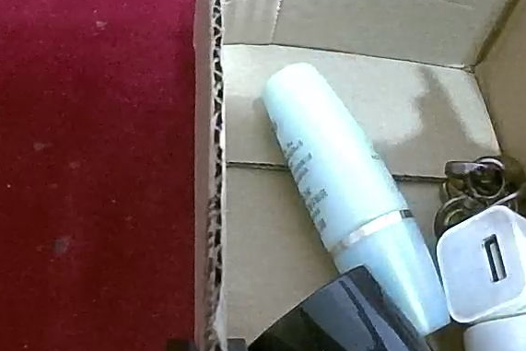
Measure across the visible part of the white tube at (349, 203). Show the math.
Actual size: about 2.5 cm
Edges: (313, 222), (393, 182)
Size in the image = sqrt((393 - 313)^2 + (222 - 182)^2) = 89 px
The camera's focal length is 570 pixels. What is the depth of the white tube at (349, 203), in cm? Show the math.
Depth = focal length * actual size / size in the image = 570 * 2.5 / 89 = 16.0 cm
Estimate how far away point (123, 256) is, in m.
0.164
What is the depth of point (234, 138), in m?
0.181
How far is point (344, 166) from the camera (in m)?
0.154
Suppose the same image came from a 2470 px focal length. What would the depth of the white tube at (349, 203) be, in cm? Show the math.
Depth = focal length * actual size / size in the image = 2470 * 2.5 / 89 = 69.4 cm
